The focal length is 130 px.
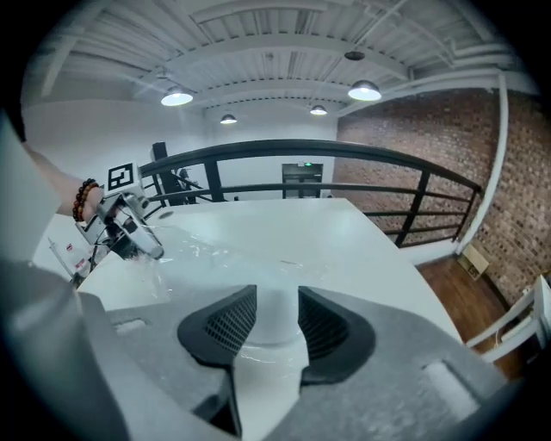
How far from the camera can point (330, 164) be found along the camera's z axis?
17.369ft

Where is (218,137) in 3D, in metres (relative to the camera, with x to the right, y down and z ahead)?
(-2.381, -3.431, 4.453)

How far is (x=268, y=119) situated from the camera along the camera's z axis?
4.21m

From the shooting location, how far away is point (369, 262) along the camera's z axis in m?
0.21

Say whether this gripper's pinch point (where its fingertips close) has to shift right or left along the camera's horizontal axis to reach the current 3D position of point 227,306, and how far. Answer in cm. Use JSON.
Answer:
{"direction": "left", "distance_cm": 2.6}

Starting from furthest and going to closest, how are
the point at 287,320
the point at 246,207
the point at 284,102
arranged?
the point at 284,102
the point at 246,207
the point at 287,320

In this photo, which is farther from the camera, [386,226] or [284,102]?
[284,102]

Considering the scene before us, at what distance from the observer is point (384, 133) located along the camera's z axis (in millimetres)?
2228

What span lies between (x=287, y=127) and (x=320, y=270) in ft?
18.60

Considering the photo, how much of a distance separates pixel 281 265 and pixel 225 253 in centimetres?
11.4

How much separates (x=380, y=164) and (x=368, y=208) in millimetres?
1244

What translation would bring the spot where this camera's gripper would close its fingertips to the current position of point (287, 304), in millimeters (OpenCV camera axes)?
(22, 59, 53)

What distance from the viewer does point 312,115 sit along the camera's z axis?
415.6cm

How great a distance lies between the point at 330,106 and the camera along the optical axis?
390.1cm

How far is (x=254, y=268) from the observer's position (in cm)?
21.8

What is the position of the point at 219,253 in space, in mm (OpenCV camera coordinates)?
(-118, 64, 248)

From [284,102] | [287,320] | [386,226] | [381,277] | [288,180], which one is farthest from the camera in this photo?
[288,180]

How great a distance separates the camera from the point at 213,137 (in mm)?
4418

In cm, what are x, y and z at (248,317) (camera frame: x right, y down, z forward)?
(-2.3, 7.8, 9.1)

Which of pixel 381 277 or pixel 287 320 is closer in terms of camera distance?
pixel 287 320

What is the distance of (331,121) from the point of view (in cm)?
425.5

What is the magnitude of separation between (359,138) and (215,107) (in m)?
5.29

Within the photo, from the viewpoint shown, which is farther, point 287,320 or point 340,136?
point 340,136

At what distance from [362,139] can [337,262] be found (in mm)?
4574

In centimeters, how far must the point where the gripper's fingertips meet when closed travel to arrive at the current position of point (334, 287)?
12.6

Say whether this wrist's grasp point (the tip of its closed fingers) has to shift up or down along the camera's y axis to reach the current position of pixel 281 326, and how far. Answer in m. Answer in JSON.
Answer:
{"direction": "down", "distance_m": 0.074}

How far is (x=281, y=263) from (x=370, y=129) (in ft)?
14.48
